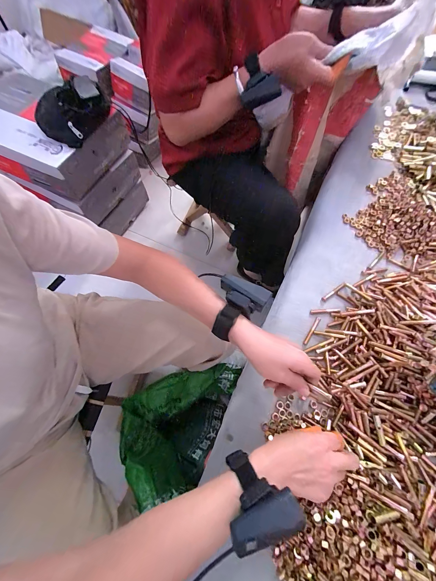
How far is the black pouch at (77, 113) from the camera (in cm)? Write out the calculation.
Edge pixels: (96, 83), (47, 137)
True size ≈ 20.6 cm
Size in pixels = √((96 − 47)² + (137 − 83)²) = 73 px
Focal length ≈ 240 px
Distance = focal length × true size ÷ size in pixels = 240 × 20.6 ÷ 73 = 67.7 cm
